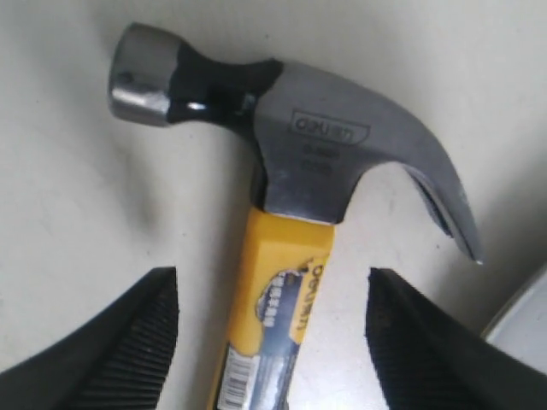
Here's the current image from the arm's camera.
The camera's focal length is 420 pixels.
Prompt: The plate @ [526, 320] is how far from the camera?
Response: Looks like 0.156m.

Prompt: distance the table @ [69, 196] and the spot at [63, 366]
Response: They're about 0.064m apart.

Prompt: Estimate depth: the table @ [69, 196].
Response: It's 0.122m away.

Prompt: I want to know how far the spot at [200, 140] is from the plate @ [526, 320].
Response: Estimated: 0.134m.

